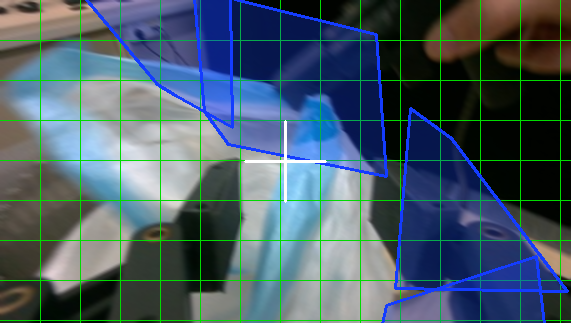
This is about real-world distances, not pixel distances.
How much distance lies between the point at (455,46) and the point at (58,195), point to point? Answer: 1729 millimetres
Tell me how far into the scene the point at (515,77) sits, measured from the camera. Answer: 188 millimetres
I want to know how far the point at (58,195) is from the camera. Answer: 1393 millimetres
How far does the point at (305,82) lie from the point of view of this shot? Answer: 176 millimetres
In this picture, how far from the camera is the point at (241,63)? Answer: 1429 millimetres
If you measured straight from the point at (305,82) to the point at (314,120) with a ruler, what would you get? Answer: 25 millimetres
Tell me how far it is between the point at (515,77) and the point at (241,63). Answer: 1359 millimetres
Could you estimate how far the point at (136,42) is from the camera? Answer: 1353 millimetres
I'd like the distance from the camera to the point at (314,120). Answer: 171 millimetres
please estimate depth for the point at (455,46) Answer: 134 millimetres
